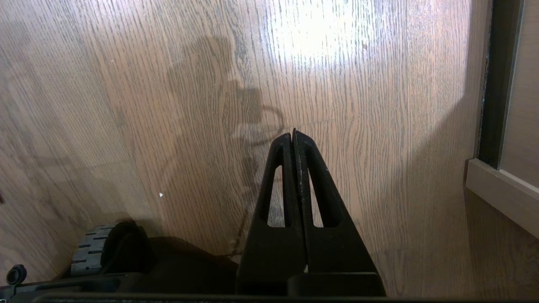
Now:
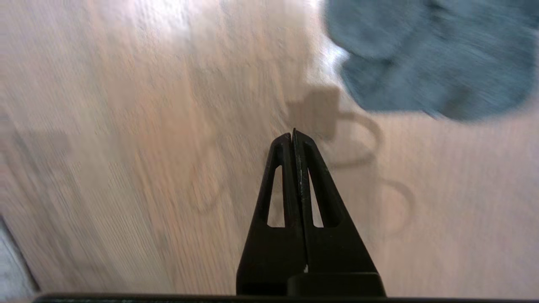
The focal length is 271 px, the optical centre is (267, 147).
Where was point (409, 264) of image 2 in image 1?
[305, 99]
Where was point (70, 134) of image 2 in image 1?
[29, 24]
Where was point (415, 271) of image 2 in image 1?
[310, 104]
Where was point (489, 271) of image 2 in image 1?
[355, 95]
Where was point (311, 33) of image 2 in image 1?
out of view
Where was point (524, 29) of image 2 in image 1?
out of view
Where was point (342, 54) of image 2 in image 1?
out of view
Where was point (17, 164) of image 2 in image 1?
out of view
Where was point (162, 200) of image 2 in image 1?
[117, 75]
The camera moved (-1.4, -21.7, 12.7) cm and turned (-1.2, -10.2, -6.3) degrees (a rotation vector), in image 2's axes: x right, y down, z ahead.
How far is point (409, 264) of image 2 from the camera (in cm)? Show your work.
Same point in image 1: (305, 99)
Lens distortion: small
With the camera's turn undone = (305, 99) rotated by (1.2, 10.2, 6.3) degrees = (362, 98)
Shift in y = 98 - 264 = -166 px
Pixels from centre = 98 - 147 = -49 px
Depth = (focal length * move down - pixels from centre * move ahead) / shift = (271 * (-21.7) - (-49) * 12.7) / (-166) = (-5880.7 - (-622.3)) / (-166) = -5258.4 / (-166) = 31.7 cm
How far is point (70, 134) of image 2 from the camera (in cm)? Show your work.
Same point in image 1: (29, 24)
Lens distortion: small
With the camera's turn undone = (29, 24) rotated by (1.2, 10.2, 6.3) degrees = (115, 12)
Shift in y = 12 - 134 = -122 px
Pixels from centre = 12 - 147 = -135 px
Depth = (focal length * move down - pixels from centre * move ahead) / shift = (271 * (-21.7) - (-135) * 12.7) / (-122) = (-5880.7 - (-1714.5)) / (-122) = -4166.2 / (-122) = 34.1 cm
